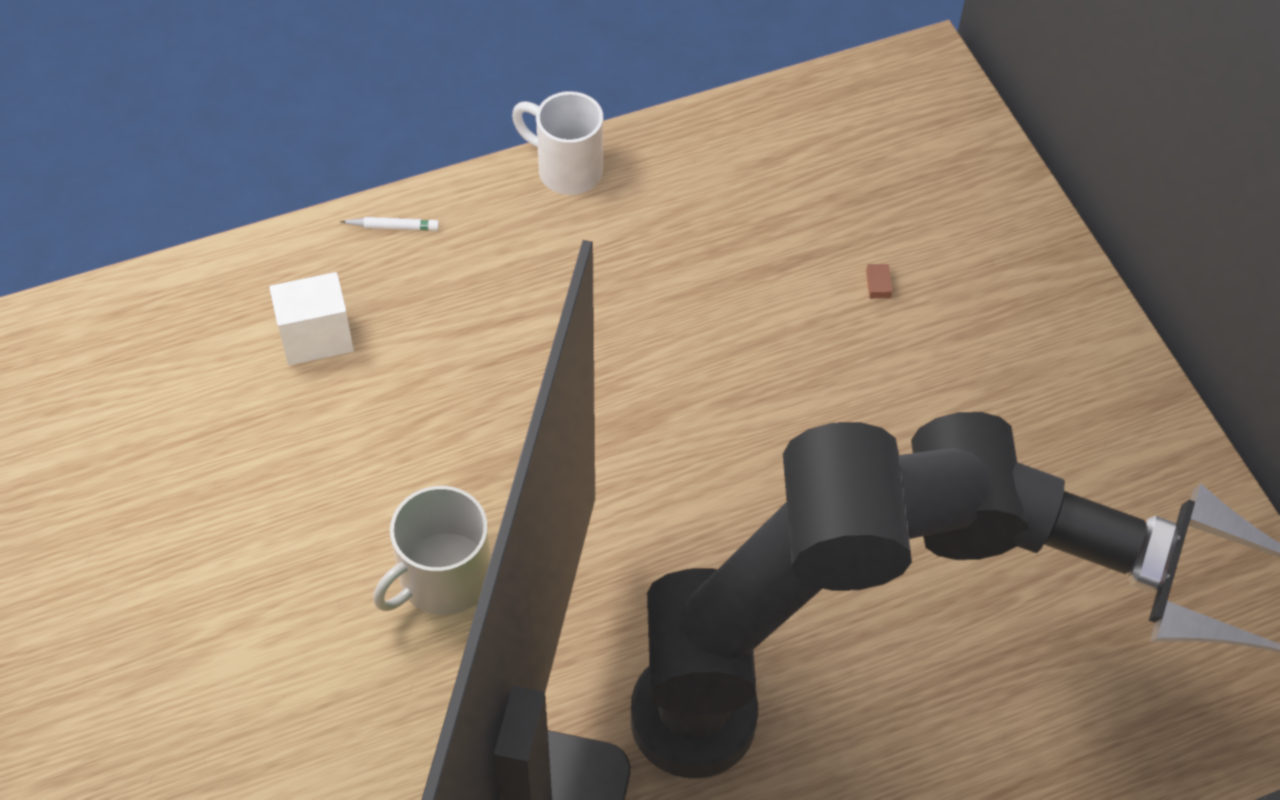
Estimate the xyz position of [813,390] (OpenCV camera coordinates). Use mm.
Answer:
(172, -9, 1869)

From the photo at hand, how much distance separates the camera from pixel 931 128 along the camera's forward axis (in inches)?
80.99

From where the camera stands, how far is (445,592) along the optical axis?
1.691 meters

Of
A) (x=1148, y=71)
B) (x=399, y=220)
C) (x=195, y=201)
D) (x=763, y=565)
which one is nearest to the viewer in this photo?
(x=763, y=565)

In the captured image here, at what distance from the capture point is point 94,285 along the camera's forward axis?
1925mm

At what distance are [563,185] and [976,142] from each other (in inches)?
17.83

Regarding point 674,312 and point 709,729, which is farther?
point 674,312

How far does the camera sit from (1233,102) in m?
1.698

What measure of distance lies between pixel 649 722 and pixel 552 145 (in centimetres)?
62.8

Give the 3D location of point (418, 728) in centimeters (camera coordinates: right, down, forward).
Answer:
(-19.6, 29.0, 166.8)

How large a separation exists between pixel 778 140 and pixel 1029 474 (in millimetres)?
640

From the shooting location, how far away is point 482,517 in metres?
1.687

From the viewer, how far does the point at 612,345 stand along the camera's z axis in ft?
6.216

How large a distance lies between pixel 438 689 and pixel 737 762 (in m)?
0.275

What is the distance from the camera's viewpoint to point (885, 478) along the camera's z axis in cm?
133.4

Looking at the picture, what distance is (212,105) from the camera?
10.472ft

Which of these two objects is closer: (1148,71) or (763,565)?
(763,565)
